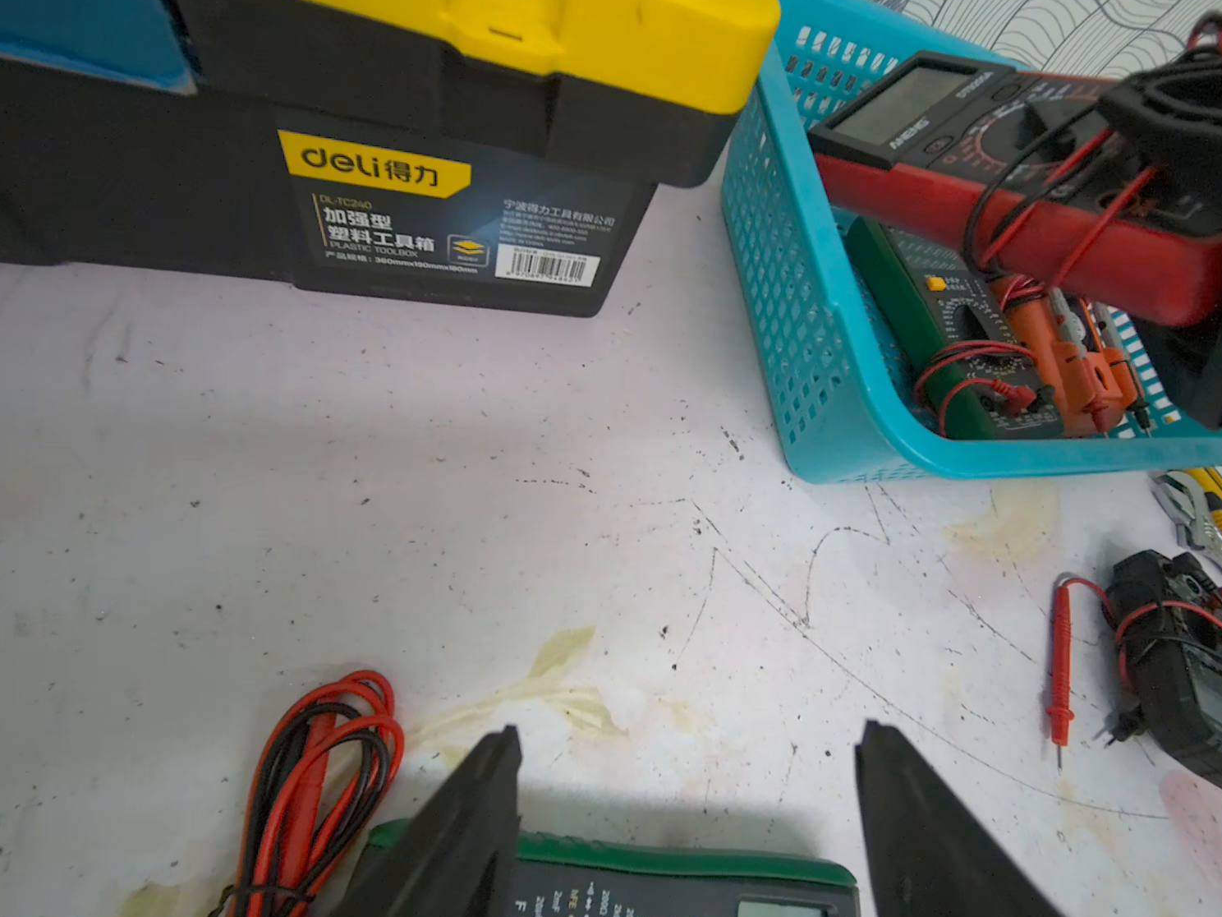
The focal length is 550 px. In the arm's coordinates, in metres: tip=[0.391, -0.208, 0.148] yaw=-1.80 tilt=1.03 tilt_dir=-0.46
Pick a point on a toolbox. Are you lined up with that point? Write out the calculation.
Toolbox: at (425, 135)
Where the gripper would land, going straight down: (564, 776)
Gap right in the image ≈ -0.080 m
Gap up in the image ≈ 0.162 m
Image right, in the arm's axes = (cos(yaw), sin(yaw)) = (cos(-1.80), sin(-1.80)) = (-0.227, -0.974)
Image up, in the arm's axes = (-sin(yaw), cos(yaw)) = (0.974, -0.227)
Move = gap right × image right + gap up × image up = -0.080 × (-0.227, -0.974) + 0.162 × (0.974, -0.227) = (0.176, 0.041) m
New position = tip + move = (0.391, -0.208) + (0.176, 0.041) = (0.567, -0.167) m
Distance to move = √(0.176² + 0.041²) = 0.181 m
Lined up (within 0.02 m)? 0.181 ≥ 0.02, so no
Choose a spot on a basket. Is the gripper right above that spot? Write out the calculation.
Basket: at (852, 435)
Where the gripper would land, going straight down: (564, 776)
Gap right in the image ≈ 0.091 m
Gap up in the image ≈ 0.114 m
Image right, in the arm's axes = (cos(yaw), sin(yaw)) = (cos(-1.80), sin(-1.80)) = (-0.227, -0.974)
Image up, in the arm's axes = (-sin(yaw), cos(yaw)) = (0.974, -0.227)
Move = gap right × image right + gap up × image up = 0.091 × (-0.227, -0.974) + 0.114 × (0.974, -0.227) = (0.090, -0.115) m
New position = tip + move = (0.391, -0.208) + (0.090, -0.115) = (0.481, -0.323) m
Distance to move = √(0.090² + (-0.115)²) = 0.146 m
Lined up (within 0.02 m)? 0.146 ≥ 0.02, so no
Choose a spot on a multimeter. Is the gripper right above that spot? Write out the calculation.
Multimeter: at (918, 145)
Where the gripper would land, going straight down: (564, 776)
Gap right in the image ≈ 0.105 m
Gap up in the image ≈ 0.224 m
Image right, in the arm's axes = (cos(yaw), sin(yaw)) = (cos(-1.80), sin(-1.80)) = (-0.227, -0.974)
Image up, in the arm's axes = (-sin(yaw), cos(yaw)) = (0.974, -0.227)
Move = gap right × image right + gap up × image up = 0.105 × (-0.227, -0.974) + 0.224 × (0.974, -0.227) = (0.194, -0.153) m
New position = tip + move = (0.391, -0.208) + (0.194, -0.153) = (0.585, -0.361) m
Distance to move = √(0.194² + (-0.153)²) = 0.247 m
Lined up (within 0.02 m)? 0.247 ≥ 0.02, so no
